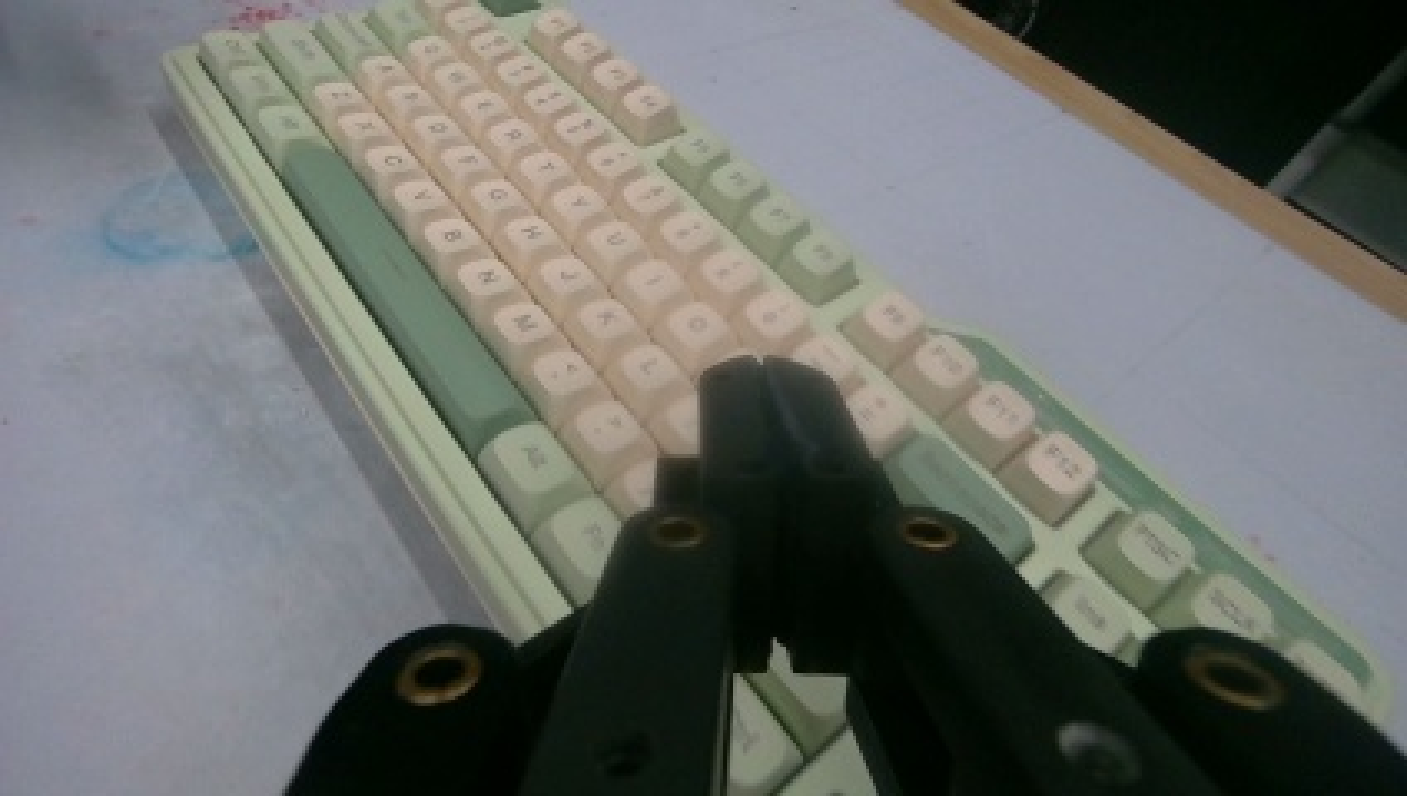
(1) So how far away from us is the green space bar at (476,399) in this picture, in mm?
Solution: Somewhere near 167 mm.
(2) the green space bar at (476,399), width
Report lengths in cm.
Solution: It measures about 1.7 cm.
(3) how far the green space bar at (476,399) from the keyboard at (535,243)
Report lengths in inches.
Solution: 2.2 in
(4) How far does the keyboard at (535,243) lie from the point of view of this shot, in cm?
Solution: About 20.1 cm from the camera.
